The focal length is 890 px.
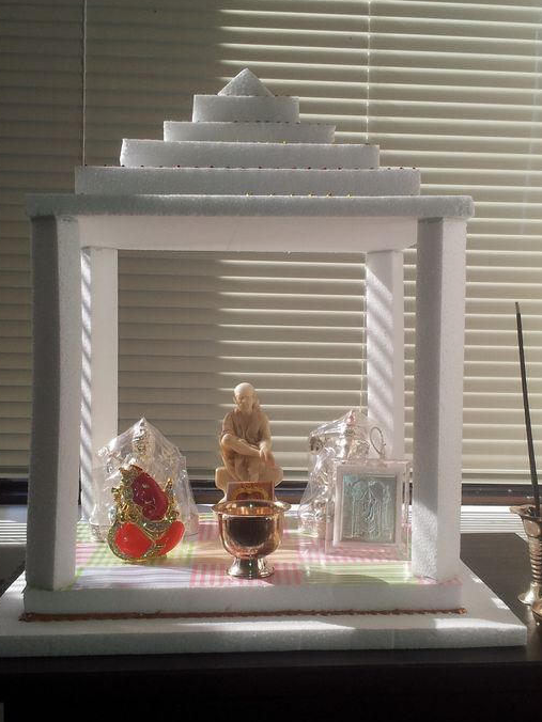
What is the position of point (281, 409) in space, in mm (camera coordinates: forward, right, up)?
(1544, 19, -85)

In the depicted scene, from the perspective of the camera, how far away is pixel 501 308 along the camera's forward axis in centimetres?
155

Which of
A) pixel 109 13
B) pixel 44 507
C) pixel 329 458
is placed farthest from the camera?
pixel 109 13

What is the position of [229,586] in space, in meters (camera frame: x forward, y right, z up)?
(0.97, -0.05, -0.25)

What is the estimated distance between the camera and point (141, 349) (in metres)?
1.54

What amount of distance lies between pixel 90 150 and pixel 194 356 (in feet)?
1.27

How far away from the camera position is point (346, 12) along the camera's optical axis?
1.53m

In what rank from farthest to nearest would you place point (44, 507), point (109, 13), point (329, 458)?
1. point (109, 13)
2. point (329, 458)
3. point (44, 507)

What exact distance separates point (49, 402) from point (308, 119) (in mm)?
782

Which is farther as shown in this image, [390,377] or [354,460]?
[390,377]

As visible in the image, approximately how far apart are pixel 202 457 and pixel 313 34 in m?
0.75

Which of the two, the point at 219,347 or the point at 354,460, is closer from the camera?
the point at 354,460

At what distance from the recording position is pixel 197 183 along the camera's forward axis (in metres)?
1.00

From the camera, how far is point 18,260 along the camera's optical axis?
59.8 inches

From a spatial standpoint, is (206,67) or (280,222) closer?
(280,222)

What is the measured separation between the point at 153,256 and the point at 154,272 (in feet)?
0.09

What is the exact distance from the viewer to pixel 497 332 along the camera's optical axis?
154 centimetres

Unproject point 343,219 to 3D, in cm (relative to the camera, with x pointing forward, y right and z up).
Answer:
(100, 8, 16)

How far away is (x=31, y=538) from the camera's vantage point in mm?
967

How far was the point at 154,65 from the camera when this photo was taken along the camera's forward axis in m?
1.51

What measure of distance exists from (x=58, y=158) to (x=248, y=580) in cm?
86

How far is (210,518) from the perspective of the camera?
1.31m

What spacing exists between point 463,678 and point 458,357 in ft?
1.11
